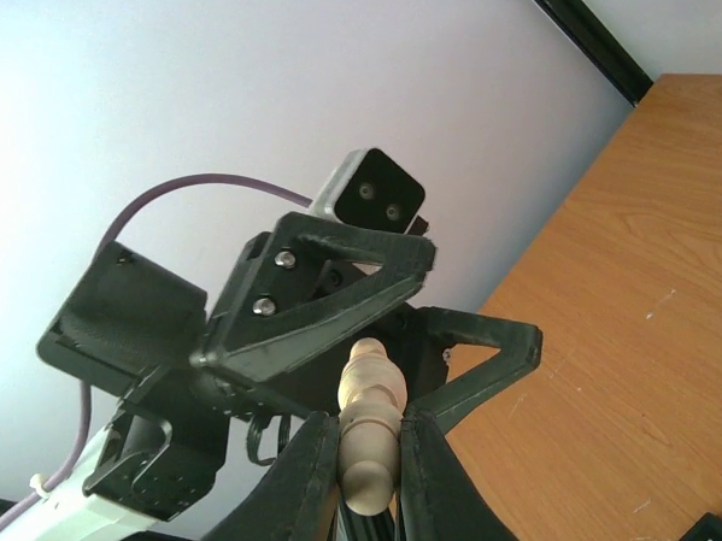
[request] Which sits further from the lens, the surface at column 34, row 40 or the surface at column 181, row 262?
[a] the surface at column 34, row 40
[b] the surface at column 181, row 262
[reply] b
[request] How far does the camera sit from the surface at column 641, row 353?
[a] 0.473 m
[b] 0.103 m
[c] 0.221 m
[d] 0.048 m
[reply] a
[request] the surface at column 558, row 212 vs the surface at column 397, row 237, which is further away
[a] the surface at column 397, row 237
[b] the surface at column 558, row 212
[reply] b
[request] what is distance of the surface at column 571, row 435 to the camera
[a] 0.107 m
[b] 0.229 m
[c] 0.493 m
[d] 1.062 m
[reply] c
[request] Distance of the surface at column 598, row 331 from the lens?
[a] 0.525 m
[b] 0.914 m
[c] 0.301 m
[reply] a
